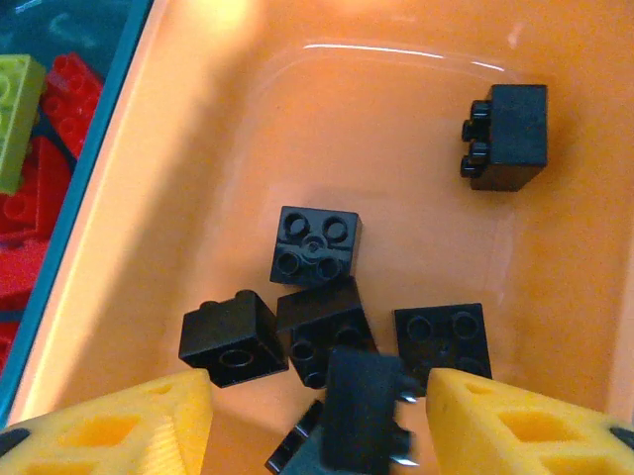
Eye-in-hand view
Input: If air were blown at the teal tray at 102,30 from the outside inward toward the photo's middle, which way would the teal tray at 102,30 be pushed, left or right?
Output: Right
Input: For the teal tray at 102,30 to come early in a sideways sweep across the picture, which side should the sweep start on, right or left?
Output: Left
